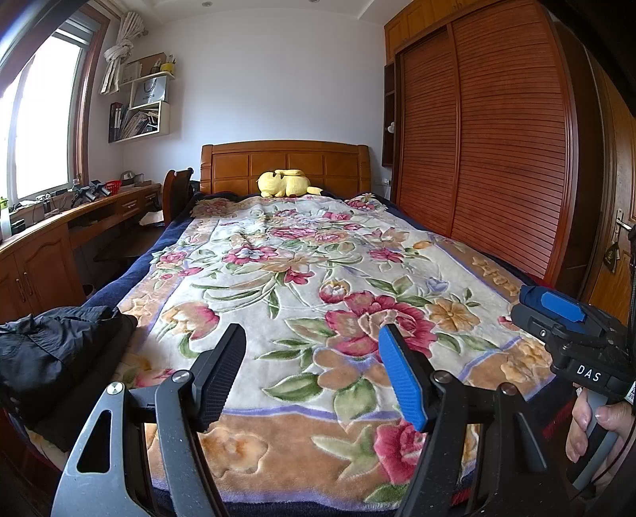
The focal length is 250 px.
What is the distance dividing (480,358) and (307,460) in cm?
37.3

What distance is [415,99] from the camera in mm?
1242

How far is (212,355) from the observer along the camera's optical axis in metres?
0.09

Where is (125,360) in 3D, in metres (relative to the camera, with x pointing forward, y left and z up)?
(0.346, 0.360, -0.179)

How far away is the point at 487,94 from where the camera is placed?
67.3 centimetres

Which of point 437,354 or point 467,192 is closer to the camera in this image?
point 437,354

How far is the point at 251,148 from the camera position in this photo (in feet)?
5.63

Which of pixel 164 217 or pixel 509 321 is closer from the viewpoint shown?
pixel 509 321

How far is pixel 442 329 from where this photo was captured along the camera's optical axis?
487mm

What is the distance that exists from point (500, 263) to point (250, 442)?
95.5 cm

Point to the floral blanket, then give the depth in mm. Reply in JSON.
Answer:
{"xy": [302, 278], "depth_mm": 696}

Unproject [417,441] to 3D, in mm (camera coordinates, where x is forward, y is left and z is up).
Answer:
(239, -139, -228)

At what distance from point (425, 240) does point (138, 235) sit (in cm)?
155.5

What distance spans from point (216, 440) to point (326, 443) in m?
0.14

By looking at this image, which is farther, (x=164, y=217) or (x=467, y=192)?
(x=164, y=217)

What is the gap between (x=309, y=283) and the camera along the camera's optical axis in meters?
0.67

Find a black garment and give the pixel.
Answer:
(52, 350)

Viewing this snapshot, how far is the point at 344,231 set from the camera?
3.614ft

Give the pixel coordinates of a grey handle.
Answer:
[596, 442]

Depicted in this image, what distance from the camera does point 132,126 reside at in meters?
1.29
